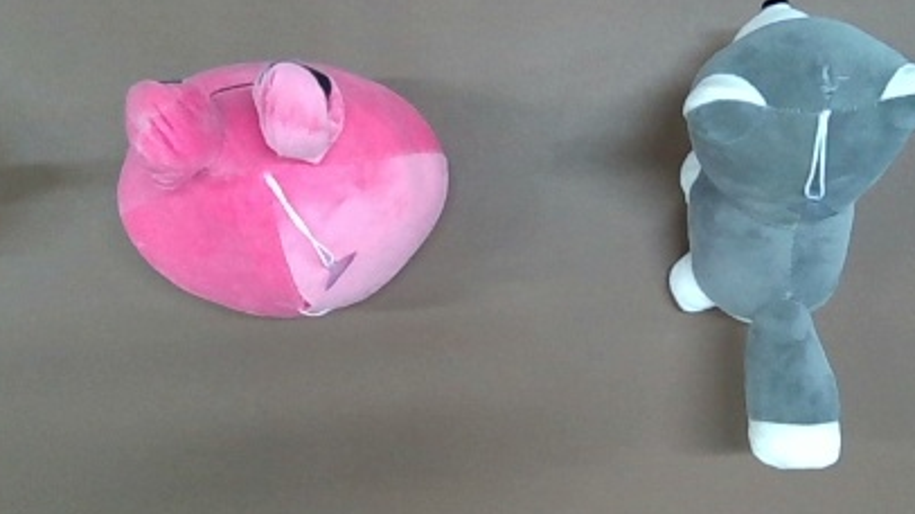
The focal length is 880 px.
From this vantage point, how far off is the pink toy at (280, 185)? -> Depth: 45.0cm.
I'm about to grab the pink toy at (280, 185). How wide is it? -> About 18.5cm across.
